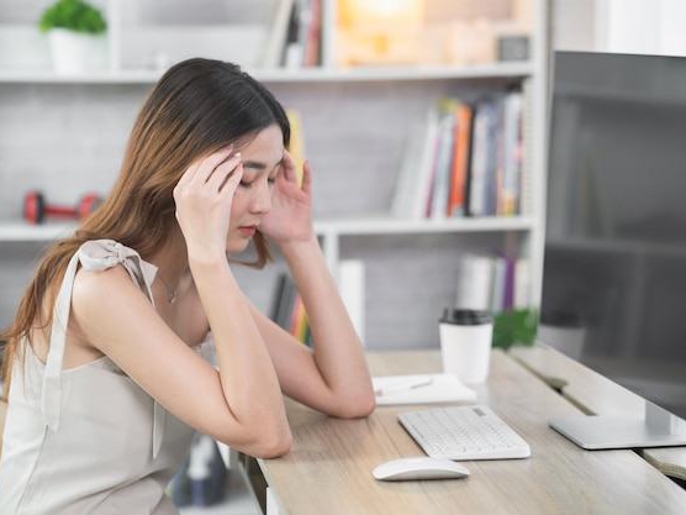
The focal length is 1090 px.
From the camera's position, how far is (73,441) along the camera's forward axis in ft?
5.17

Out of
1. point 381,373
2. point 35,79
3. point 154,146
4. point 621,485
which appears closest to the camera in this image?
point 621,485

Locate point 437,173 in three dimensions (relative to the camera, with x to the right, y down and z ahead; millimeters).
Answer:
(270, -240, 3108)

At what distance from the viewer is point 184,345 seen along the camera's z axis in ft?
4.95

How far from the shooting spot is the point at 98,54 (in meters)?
3.16

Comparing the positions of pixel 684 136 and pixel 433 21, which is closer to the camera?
pixel 684 136

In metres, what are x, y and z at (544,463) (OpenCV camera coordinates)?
(0.27, 0.28, 1.46)

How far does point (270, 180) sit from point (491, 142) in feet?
4.73

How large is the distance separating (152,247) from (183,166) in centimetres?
18

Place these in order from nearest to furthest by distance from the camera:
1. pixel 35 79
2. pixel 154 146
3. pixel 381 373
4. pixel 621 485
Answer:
pixel 621 485, pixel 154 146, pixel 381 373, pixel 35 79

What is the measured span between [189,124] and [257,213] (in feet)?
0.57

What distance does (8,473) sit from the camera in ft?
5.31

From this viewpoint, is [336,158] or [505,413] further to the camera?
[336,158]

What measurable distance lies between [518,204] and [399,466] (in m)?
1.88

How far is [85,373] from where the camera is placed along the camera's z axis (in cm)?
157

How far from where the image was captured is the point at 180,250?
177 centimetres

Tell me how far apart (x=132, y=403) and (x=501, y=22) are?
212cm

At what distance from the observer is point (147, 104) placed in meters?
1.67

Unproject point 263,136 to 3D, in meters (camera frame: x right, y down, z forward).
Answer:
(-0.12, -0.18, 1.65)

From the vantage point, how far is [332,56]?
120 inches

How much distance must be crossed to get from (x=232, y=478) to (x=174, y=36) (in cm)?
136

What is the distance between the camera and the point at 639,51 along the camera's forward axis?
7.94ft
